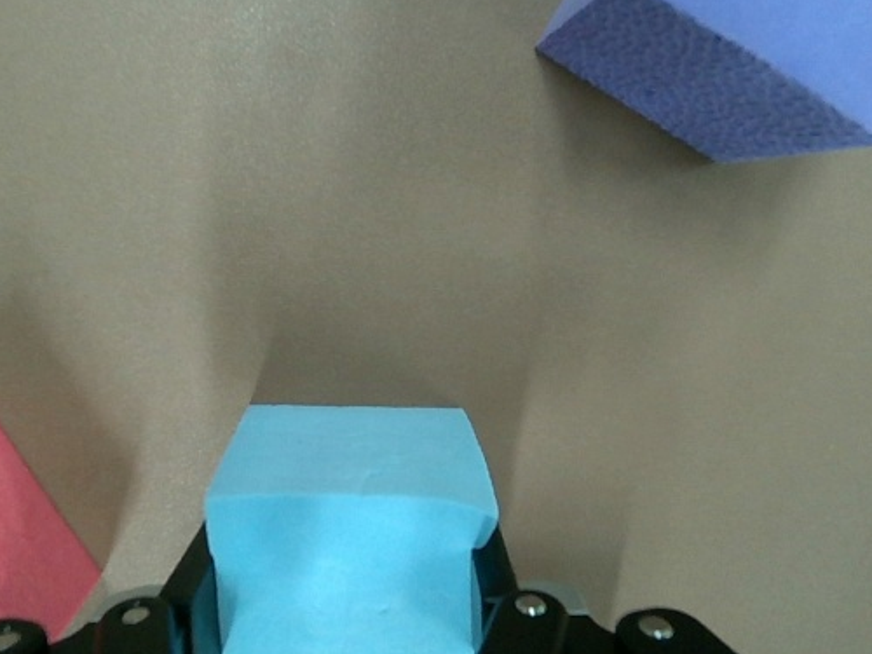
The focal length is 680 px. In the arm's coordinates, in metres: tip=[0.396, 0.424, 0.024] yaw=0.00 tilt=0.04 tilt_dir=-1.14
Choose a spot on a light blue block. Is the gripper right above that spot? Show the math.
Light blue block: pixel (347, 551)
Where the gripper would land: (350, 544)
Offset right in the picture: about 0.002 m
Offset up in the picture: about 0.017 m
Picture right, in the arm's axes = (cos(yaw), sin(yaw)) = (cos(0.00), sin(0.00)) = (1.000, 0.000)
Picture up, in the arm's axes = (-sin(yaw), cos(yaw)) = (0.000, 1.000)
Move = offset right * picture right + offset up * picture up = 0.002 * (1.000, 0.000) + 0.017 * (0.000, 1.000) = (0.002, 0.017) m
Target = tip + move = (0.396, 0.424) + (0.002, 0.017) = (0.398, 0.441) m
Length of the move = sqrt(0.002^2 + 0.017^2) = 0.017 m
Lined up (within 0.02 m)? 0.017 < 0.02, so yes
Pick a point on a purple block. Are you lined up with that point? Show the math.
Purple block: pixel (756, 16)
Where the gripper would land: (350, 544)
Offset right in the picture: about 0.078 m
Offset up in the picture: about 0.115 m
Picture right, in the arm's axes = (cos(yaw), sin(yaw)) = (cos(0.00), sin(0.00)) = (1.000, 0.000)
Picture up, in the arm's axes = (-sin(yaw), cos(yaw)) = (0.000, 1.000)
Move = offset right * picture right + offset up * picture up = 0.078 * (1.000, 0.000) + 0.115 * (0.000, 1.000) = (0.078, 0.115) m
Target = tip + move = (0.396, 0.424) + (0.078, 0.115) = (0.474, 0.539) m
Length of the move = sqrt(0.078^2 + 0.115^2) = 0.139 m
Lined up (within 0.02 m)? 0.139 >= 0.02, so no
